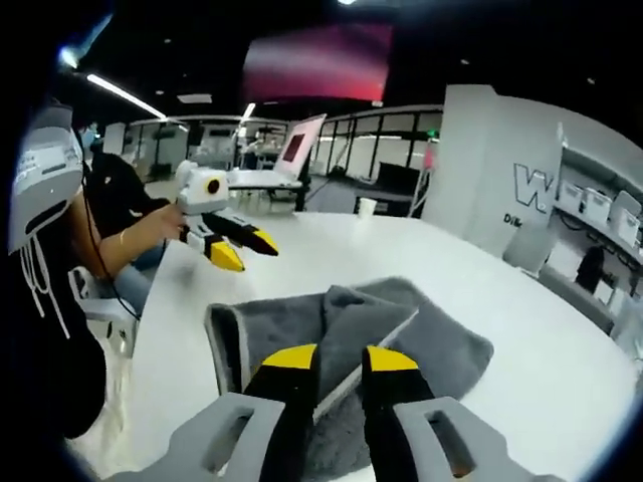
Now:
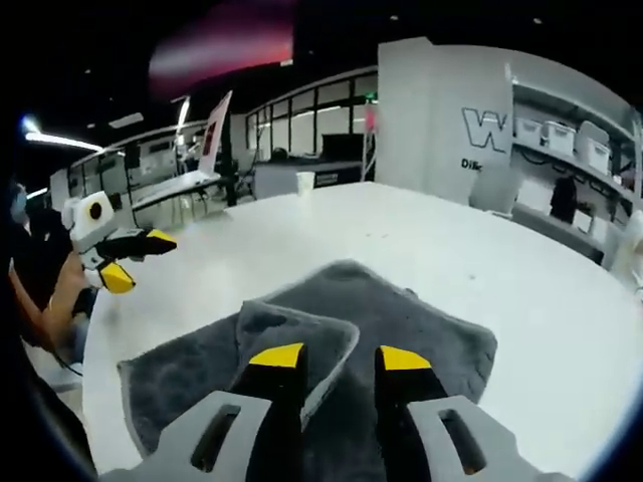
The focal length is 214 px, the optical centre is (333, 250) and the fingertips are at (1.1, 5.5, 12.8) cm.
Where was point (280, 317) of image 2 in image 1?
[360, 300]
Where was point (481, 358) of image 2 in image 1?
[481, 360]
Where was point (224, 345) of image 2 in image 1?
[312, 312]
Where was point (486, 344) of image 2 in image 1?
[486, 350]
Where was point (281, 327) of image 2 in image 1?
[364, 306]
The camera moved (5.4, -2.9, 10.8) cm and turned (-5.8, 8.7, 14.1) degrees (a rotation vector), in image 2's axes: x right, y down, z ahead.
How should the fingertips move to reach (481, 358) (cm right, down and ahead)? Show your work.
Same point in image 1: (481, 360)
Lens distortion: too large to triangulate
Depth ≈ 15.0 cm
Right of the camera ≈ 14.4 cm
Down from the camera ≈ 10.5 cm
Offset = (right, down, depth) - fingertips = (14.4, 10.5, 15.0) - (1.1, 5.5, 12.8) = (13.3, 5.0, 2.2) cm
Is that point where the fingertips would close? no
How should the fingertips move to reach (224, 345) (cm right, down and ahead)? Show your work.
Same point in image 1: (312, 312)
Lens distortion: too large to triangulate
Depth ≈ 17.9 cm
Right of the camera ≈ -10.9 cm
Down from the camera ≈ 9.6 cm
Offset = (right, down, depth) - fingertips = (-10.9, 9.6, 17.9) - (1.1, 5.5, 12.8) = (-12.0, 4.1, 5.1) cm
Is that point where the fingertips would close? no
